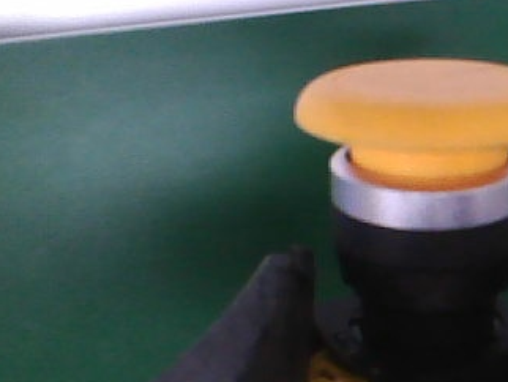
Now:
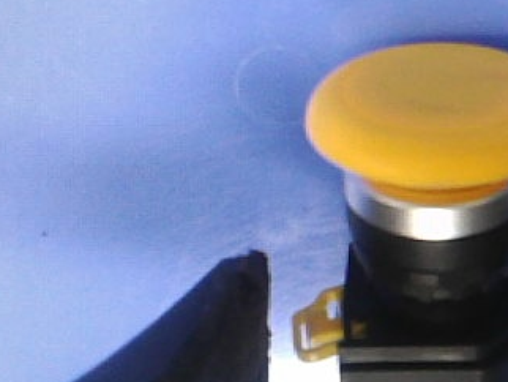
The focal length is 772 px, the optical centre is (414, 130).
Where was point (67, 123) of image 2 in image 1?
out of view
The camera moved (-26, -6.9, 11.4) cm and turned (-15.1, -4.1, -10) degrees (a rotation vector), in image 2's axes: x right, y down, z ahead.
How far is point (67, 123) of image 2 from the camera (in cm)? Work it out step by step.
Match in image 1: out of view, so can't triangulate
Depth by eye ≈ 13.5 cm
